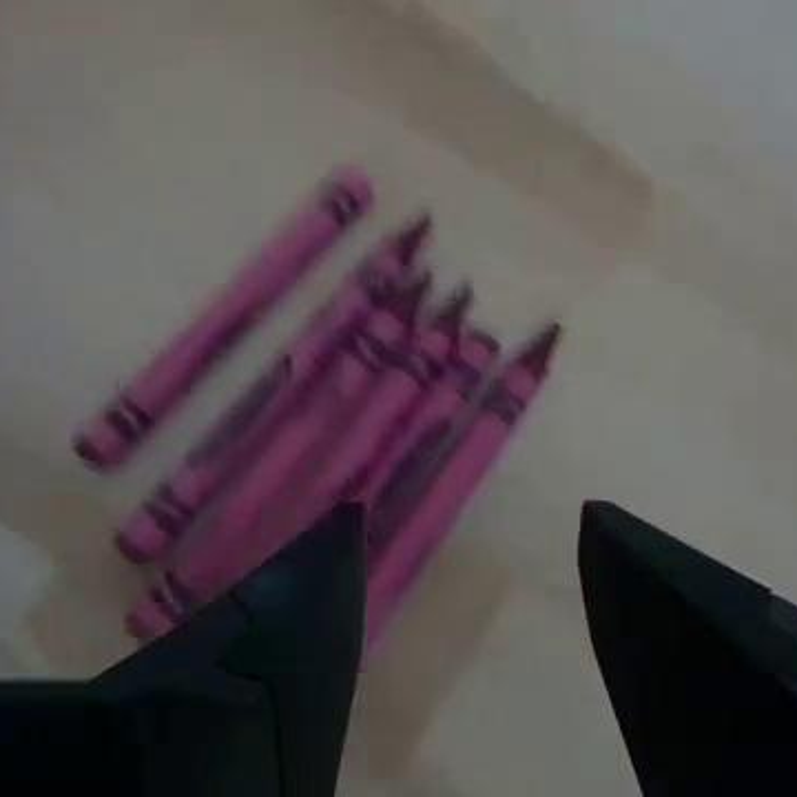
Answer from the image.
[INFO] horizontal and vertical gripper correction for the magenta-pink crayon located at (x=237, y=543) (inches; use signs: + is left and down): 1.7, 0.8
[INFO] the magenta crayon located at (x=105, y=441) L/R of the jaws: left
